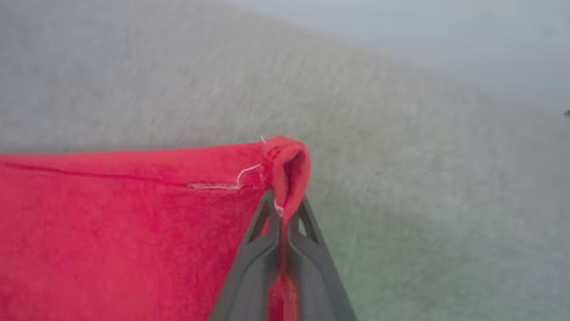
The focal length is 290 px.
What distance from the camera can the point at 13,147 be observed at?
0.176 meters

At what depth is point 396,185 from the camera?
0.604 ft

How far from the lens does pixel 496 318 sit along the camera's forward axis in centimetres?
16.1

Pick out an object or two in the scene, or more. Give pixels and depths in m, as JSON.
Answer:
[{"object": "garment", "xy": [79, 229], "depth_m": 0.170}]

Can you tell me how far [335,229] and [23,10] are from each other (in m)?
0.300

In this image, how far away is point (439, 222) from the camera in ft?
0.583

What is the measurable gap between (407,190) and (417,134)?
0.043 meters

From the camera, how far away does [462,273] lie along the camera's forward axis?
0.551ft

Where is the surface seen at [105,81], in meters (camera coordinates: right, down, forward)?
(-0.127, -0.056, 0.199)

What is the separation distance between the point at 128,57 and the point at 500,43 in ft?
1.207

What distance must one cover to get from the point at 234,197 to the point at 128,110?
0.095 meters

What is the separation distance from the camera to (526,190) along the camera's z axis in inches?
7.57

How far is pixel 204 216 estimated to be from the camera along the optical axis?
0.172m

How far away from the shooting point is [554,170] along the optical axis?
19.8cm

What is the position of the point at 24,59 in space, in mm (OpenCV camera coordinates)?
(-194, -75, 203)
